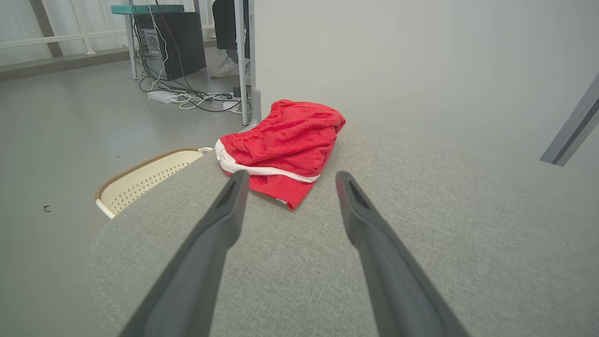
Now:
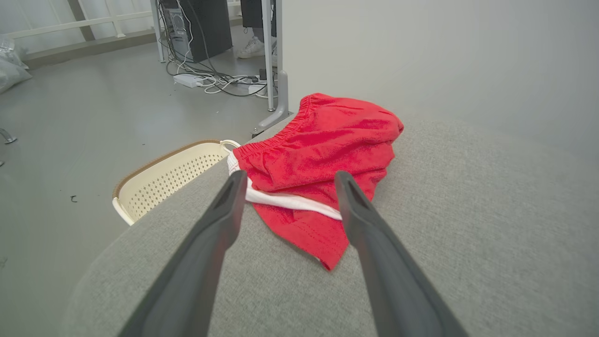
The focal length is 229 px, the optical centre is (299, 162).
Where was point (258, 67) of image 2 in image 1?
[231, 85]
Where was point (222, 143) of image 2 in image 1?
[200, 151]
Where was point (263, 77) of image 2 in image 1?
[237, 95]
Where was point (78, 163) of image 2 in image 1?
[49, 175]
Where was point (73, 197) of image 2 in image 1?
[46, 207]
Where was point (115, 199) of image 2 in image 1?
[98, 200]
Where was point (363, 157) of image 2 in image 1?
[315, 137]
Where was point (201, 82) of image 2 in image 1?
[176, 98]
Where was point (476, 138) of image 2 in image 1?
[404, 133]
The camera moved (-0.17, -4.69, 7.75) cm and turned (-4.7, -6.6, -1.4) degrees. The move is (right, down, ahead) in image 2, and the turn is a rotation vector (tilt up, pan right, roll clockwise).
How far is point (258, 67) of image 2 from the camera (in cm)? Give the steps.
Same point in image 1: (231, 85)
Lens distortion: small
Without the rotation = (231, 85) rotated by (4.7, 6.6, 1.4) degrees = (259, 65)
Parallax in y = 65 − 67 = -2 px, too small to triangulate
Depth ≈ 160.8 cm
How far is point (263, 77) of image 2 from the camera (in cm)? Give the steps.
Same point in image 1: (237, 95)
Lens distortion: small
Without the rotation = (237, 95) rotated by (4.7, 6.6, 1.4) degrees = (265, 75)
Parallax in x = 265 − 263 = 2 px, too small to triangulate
Depth ≈ 136.5 cm
